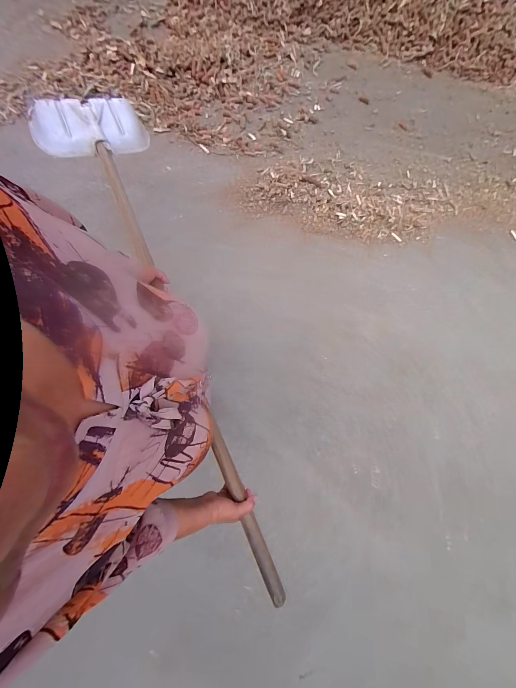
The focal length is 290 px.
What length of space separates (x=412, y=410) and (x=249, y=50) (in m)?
2.662

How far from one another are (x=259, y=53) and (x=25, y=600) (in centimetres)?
295.8

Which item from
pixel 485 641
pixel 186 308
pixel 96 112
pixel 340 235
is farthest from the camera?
pixel 340 235

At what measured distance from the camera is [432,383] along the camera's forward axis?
1600mm

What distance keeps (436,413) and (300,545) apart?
3.207ft

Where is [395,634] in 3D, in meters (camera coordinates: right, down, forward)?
(0.555, 1.168, 1.166)

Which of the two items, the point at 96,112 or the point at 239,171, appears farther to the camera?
the point at 239,171

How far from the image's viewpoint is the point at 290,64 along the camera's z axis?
6.906 feet

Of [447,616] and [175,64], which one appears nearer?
[447,616]

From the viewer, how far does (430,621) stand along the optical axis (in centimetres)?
120.1

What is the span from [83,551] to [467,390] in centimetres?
188.8

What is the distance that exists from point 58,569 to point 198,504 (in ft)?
1.311

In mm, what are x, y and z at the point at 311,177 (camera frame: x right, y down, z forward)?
(348, -1072, 1869)

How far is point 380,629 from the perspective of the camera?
46.78 inches

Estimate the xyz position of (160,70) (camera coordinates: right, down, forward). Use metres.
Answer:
(-0.622, -1.738, 1.842)

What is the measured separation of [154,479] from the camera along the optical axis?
32.2cm

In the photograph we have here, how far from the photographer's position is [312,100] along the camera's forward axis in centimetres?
204.5

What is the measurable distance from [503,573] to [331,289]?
1600 mm

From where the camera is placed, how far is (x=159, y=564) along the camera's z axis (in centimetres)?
135.6

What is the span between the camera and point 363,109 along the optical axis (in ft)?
6.914

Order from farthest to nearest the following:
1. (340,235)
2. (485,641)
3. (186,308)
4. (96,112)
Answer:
(340,235)
(485,641)
(96,112)
(186,308)

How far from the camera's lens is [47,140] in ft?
2.735

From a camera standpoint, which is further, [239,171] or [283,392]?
[239,171]
